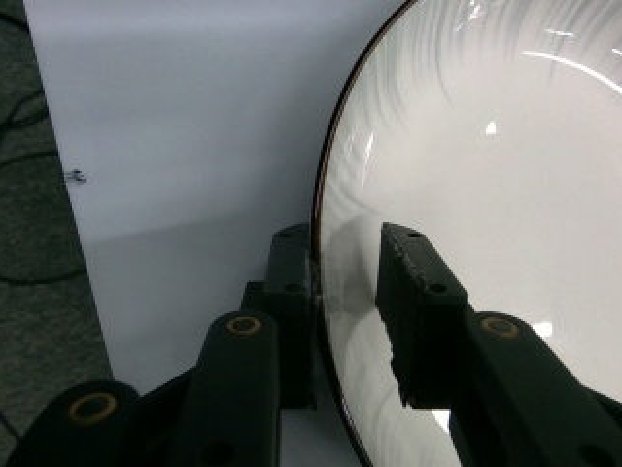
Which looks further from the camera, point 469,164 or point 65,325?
point 65,325

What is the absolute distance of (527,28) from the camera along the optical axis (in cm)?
13.3

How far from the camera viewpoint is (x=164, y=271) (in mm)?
108

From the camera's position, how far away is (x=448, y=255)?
0.403 feet

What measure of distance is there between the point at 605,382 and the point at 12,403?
0.798m

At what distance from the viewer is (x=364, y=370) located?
99mm

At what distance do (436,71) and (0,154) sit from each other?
794 mm

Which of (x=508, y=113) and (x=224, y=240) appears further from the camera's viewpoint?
(x=508, y=113)

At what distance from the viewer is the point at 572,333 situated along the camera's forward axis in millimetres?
144

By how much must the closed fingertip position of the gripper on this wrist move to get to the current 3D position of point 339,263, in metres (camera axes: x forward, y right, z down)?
(-0.012, -0.002, 0.000)

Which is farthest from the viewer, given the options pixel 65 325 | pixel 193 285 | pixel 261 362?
pixel 65 325

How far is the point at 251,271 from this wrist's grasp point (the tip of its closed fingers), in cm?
2.5

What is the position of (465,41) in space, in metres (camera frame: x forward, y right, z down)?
(0.122, 0.045, -0.056)

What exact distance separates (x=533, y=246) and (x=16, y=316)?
2.535 ft

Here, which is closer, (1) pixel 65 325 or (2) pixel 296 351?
(2) pixel 296 351

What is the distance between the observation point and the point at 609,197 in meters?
0.155

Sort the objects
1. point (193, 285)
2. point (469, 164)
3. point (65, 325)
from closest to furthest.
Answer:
1. point (193, 285)
2. point (469, 164)
3. point (65, 325)

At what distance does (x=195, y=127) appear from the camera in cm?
11.5

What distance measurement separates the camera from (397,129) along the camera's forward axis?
0.114 m

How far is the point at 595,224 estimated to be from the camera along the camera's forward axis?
0.503ft

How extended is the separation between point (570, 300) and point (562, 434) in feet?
0.379

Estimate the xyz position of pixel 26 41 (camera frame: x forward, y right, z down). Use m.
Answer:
(0.717, -0.489, -0.329)

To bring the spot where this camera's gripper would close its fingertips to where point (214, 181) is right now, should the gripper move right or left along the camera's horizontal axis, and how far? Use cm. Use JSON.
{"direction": "left", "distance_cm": 3.5}

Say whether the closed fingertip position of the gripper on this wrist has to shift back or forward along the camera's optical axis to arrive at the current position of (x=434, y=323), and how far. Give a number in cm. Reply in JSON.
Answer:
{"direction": "back", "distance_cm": 4.2}

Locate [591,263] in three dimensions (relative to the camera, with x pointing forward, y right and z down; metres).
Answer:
(0.151, 0.101, 0.011)

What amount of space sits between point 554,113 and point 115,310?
0.499 feet

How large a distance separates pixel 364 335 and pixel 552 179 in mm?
92
